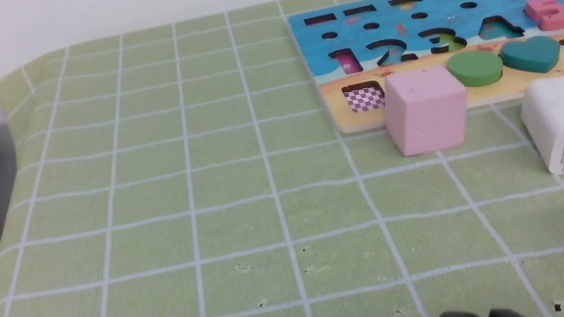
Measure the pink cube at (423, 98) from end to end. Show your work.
Real size ≈ 4.8 cm
Endpoints: (418, 69), (434, 150)
Apparent size = sqrt((434 - 418)^2 + (150 - 69)^2) = 83 px
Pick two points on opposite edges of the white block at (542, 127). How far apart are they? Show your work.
Real size ≈ 4.6 cm
Endpoints: (542, 79), (542, 157)
Apparent size = 157 - 79 = 78 px
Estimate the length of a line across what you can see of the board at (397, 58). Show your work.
Real size ≈ 16.9 cm
Endpoints: (312, 76), (540, 28)
Apparent size = sqrt((540 - 312)^2 + (76 - 28)^2) = 233 px
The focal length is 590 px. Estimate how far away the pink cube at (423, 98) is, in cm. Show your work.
Distance from the camera = focal length * real size / apparent size = 590 * 4.8 / 83 = 34.1 cm
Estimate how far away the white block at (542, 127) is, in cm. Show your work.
Distance from the camera = focal length * real size / apparent size = 590 * 4.6 / 78 = 34.8 cm
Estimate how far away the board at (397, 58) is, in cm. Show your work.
Distance from the camera = focal length * real size / apparent size = 590 * 16.9 / 233 = 42.8 cm
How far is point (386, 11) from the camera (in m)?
0.50
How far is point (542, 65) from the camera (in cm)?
38.5
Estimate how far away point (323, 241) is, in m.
0.31
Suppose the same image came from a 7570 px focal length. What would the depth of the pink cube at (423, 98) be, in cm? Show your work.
Distance from the camera = focal length * real size / apparent size = 7570 * 4.8 / 83 = 437.8 cm
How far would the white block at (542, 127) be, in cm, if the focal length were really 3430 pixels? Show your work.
Distance from the camera = focal length * real size / apparent size = 3430 * 4.6 / 78 = 202.3 cm
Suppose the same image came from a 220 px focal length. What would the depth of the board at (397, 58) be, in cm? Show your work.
Distance from the camera = focal length * real size / apparent size = 220 * 16.9 / 233 = 16.0 cm
